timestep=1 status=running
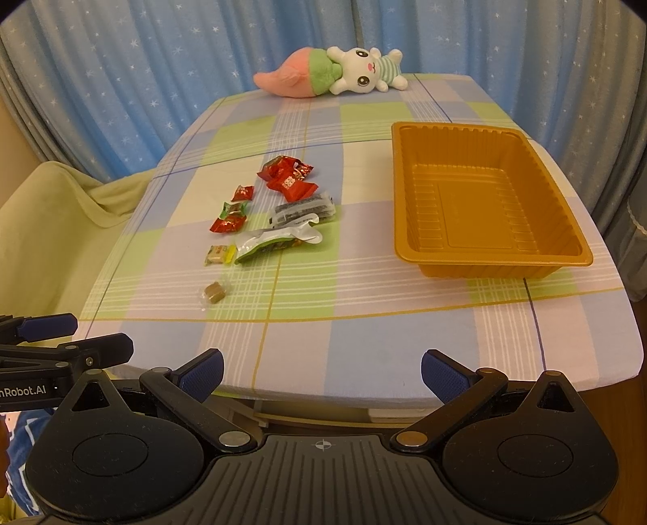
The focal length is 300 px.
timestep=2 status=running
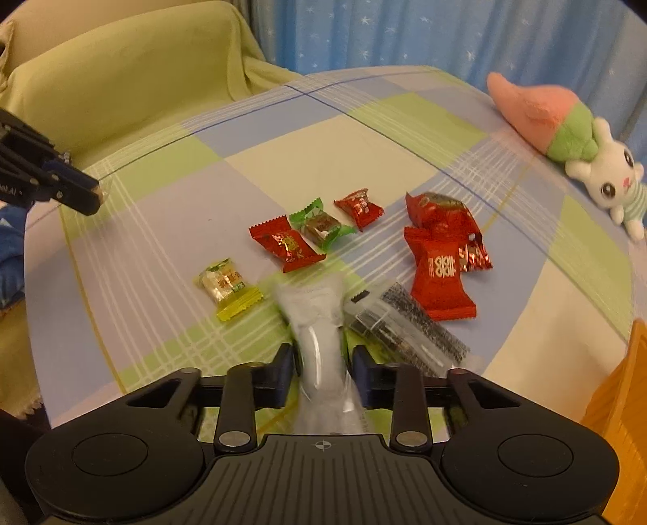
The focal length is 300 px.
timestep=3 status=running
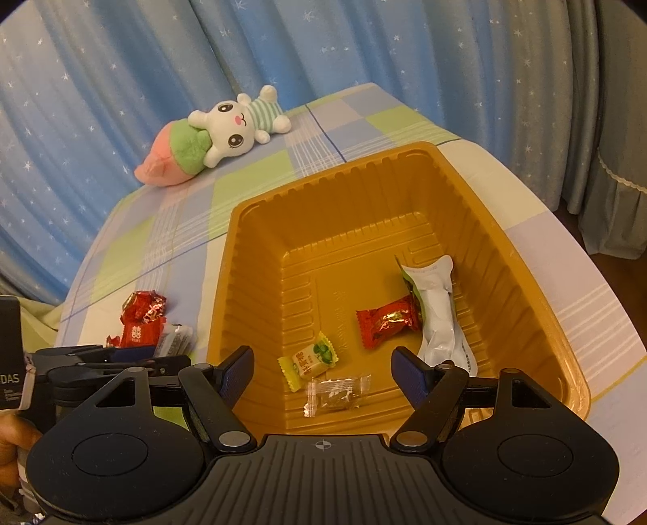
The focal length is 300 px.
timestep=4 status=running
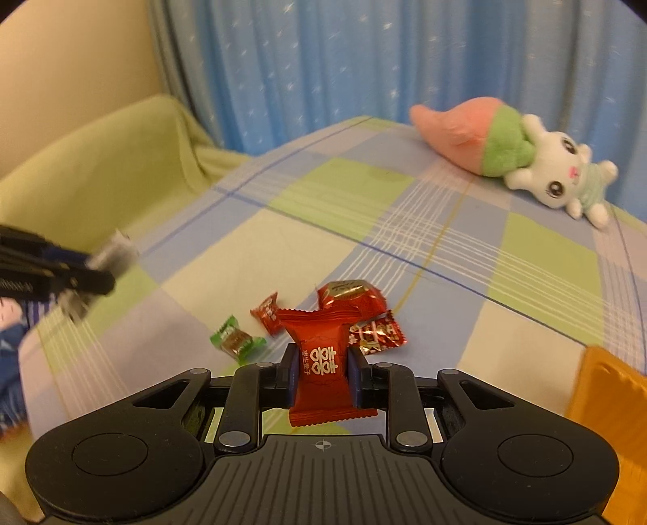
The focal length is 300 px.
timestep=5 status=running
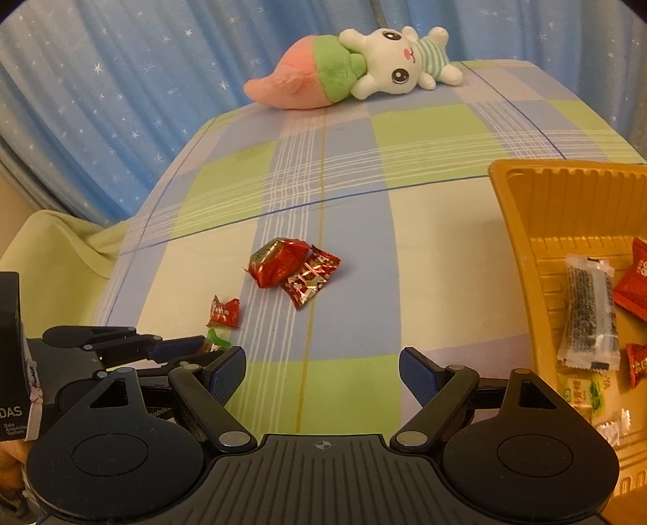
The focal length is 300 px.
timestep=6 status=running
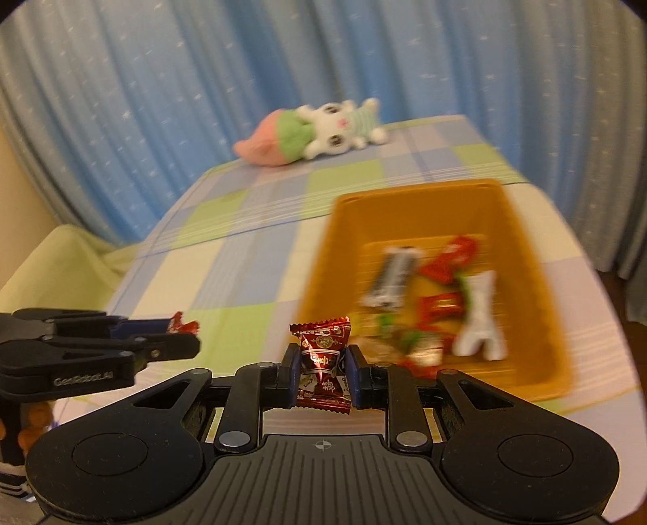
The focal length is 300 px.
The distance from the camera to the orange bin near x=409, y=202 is 35.2 cm.
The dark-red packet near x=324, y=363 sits 13.5 cm from the camera.
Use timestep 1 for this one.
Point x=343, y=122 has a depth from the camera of 55.5 cm.
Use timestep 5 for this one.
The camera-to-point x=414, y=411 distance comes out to 17.8 cm.
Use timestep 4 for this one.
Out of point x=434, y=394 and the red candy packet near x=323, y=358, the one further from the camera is the red candy packet near x=323, y=358.
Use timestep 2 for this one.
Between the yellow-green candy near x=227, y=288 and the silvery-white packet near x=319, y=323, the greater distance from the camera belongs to the yellow-green candy.
